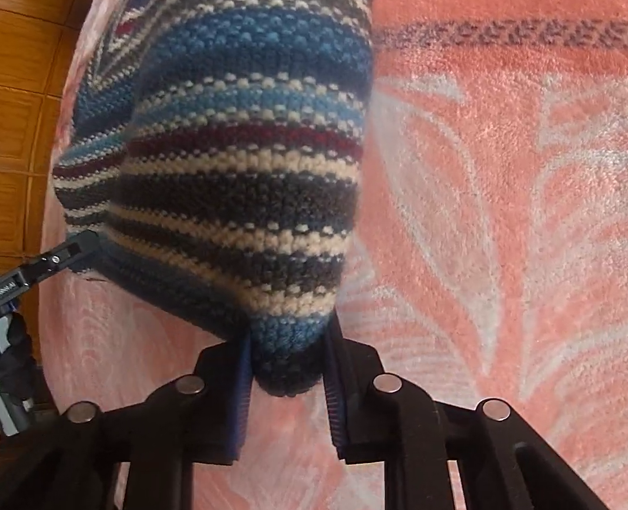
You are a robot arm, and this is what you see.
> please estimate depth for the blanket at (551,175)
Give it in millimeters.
It's about 109 millimeters away.
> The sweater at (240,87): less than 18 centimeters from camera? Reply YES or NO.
YES.
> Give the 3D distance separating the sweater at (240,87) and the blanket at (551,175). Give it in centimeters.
My estimate is 11.3 centimeters.
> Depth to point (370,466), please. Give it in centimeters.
Roughly 15.2 centimeters.
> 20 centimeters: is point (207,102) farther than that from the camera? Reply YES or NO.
NO.
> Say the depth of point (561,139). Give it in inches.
Depth: 4.1 inches.
